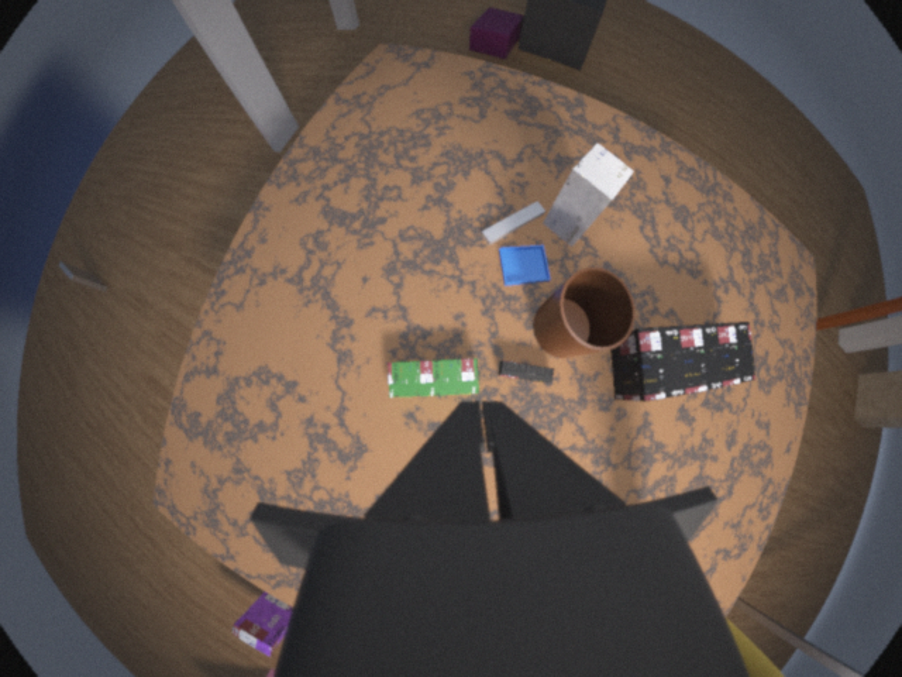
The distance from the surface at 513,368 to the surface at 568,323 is 10.5 cm.
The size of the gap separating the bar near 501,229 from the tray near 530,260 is 1.4 cm.
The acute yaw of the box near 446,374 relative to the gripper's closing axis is 3°.
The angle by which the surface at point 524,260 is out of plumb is 90°.
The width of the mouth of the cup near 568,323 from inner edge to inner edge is 8.2 cm.
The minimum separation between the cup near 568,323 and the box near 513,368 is 1.8 cm.
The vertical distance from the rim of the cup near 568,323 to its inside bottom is 11.8 cm.
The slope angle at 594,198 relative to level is 90°.
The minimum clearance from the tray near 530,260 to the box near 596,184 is 3.4 cm.
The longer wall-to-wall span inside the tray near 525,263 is 6.0 cm.
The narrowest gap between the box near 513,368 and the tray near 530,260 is 10.3 cm.
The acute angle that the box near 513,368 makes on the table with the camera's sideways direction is 9°.
